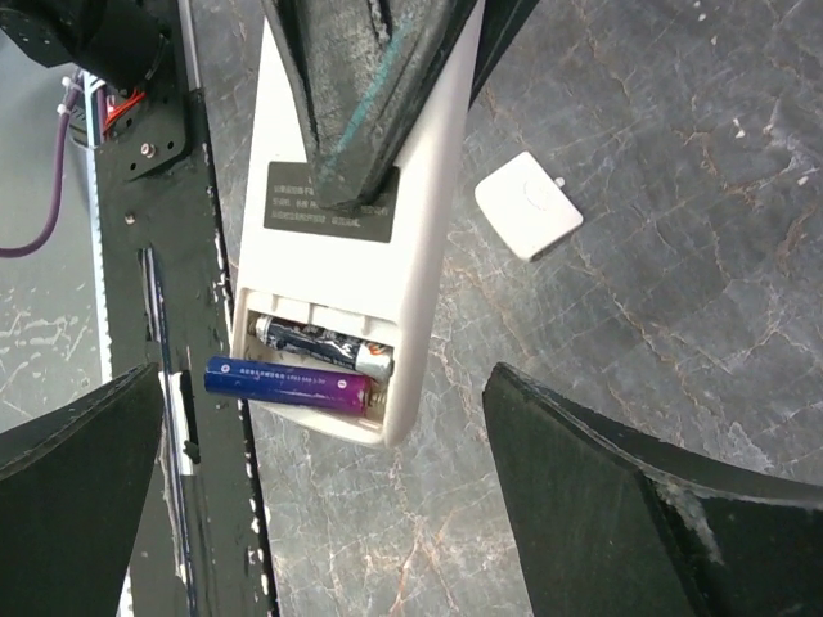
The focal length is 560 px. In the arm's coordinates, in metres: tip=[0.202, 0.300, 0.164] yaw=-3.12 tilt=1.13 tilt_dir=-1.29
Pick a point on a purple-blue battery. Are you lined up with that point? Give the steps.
Purple-blue battery: pixel (250, 379)
Spot straight below the gripper: (323, 372)
Error right in the image ~ -0.014 m
Error up in the image ~ -0.003 m
Image right, in the arm's axes = (cos(yaw), sin(yaw)) = (cos(-3.12), sin(-3.12)) = (-1.000, -0.022)
Image up, in the arm's axes = (-sin(yaw), cos(yaw)) = (0.022, -1.000)
Move = error right * image right + error up * image up = -0.014 * (-1.000, -0.022) + (-0.003) * (0.022, -1.000) = (0.014, 0.003) m
Target = tip + move = (0.202, 0.300) + (0.014, 0.003) = (0.216, 0.303) m
Distance to move = sqrt(0.014**2 + 0.003**2) = 0.014 m
Lined up (within 0.02 m)? 0.014 < 0.02, so yes
